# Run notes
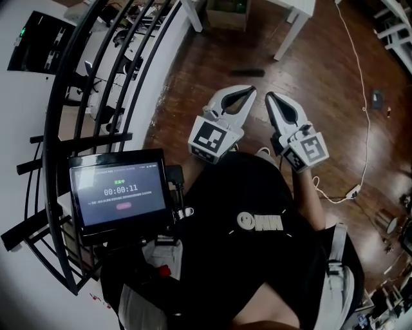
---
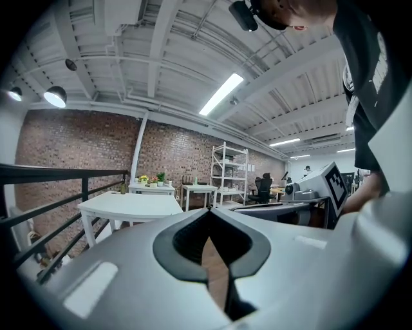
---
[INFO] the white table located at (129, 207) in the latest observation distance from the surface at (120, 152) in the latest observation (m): 2.1
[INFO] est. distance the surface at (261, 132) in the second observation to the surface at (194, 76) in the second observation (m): 2.8
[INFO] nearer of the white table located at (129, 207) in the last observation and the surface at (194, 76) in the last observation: white table located at (129, 207) in the last observation
